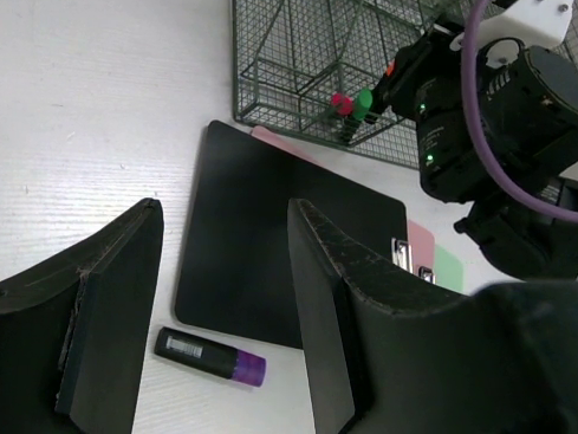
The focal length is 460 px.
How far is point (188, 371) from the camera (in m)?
0.397
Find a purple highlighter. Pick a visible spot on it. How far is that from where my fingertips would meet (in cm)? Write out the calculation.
Where the fingertips would meet: at (224, 207), depth ≈ 14.9 cm
Purple highlighter: at (209, 354), depth ≈ 39.7 cm
Forward = object depth - fingertip depth = 39.7 - 14.9 = 24.8 cm
Right of the fingertips ≈ -2.2 cm
Down from the fingertips ≈ 15.3 cm
Straight-line distance = √(forward² + right² + down²) = √(24.8² + (-2.2)² + 15.3²) = 29.2 cm
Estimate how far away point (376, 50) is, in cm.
73.4
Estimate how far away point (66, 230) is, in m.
0.392
